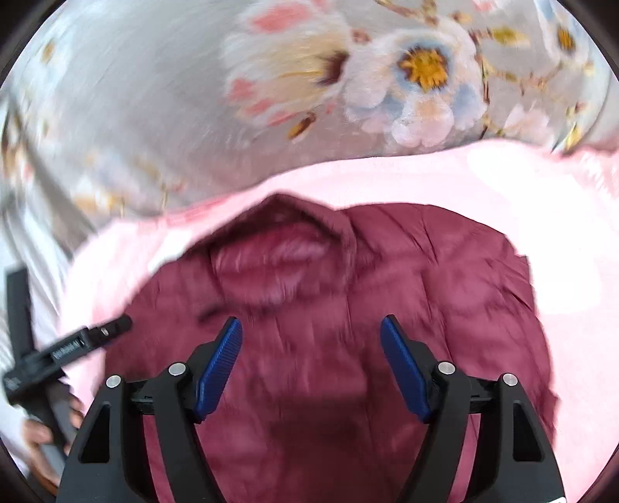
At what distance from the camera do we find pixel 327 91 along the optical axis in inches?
10.06

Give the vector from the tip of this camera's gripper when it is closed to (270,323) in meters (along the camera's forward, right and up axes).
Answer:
(0.076, -0.037, -0.020)

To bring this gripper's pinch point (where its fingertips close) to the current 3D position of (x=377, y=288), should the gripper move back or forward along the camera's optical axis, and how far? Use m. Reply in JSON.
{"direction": "forward", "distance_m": 0.052}

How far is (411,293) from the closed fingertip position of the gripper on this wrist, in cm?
8.1

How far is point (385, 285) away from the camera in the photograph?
0.179m

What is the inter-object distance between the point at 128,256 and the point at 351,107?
50.3cm

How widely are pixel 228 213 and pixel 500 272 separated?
391 mm

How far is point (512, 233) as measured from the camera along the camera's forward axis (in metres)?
0.189

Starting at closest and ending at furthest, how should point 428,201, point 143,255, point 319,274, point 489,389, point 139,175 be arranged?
point 489,389 < point 319,274 < point 428,201 < point 139,175 < point 143,255

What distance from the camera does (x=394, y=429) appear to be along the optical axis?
0.119 m

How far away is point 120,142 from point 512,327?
574mm

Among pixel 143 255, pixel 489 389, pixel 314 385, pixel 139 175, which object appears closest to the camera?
pixel 489 389

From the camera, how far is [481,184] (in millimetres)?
252

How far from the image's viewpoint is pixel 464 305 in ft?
0.460

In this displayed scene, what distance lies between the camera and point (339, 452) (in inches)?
4.81

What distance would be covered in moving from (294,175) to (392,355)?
0.328 metres

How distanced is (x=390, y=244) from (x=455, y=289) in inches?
2.93

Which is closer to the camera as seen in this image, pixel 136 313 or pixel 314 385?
pixel 314 385

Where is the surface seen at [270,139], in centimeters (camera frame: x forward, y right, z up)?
(32.1, -6.0, 17.8)

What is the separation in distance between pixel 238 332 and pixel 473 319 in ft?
0.486

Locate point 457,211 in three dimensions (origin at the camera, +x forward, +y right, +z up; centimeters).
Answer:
(23.2, 16.6, 5.5)

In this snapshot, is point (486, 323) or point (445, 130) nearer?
point (486, 323)

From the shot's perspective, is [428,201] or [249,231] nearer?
[428,201]

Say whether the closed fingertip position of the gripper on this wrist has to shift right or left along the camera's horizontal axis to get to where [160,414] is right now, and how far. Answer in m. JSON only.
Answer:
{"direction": "left", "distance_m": 0.046}

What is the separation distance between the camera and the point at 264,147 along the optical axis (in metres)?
0.334

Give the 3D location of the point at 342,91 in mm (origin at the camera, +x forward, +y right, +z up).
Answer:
(255, 40, 219)

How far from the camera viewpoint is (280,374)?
0.174 metres
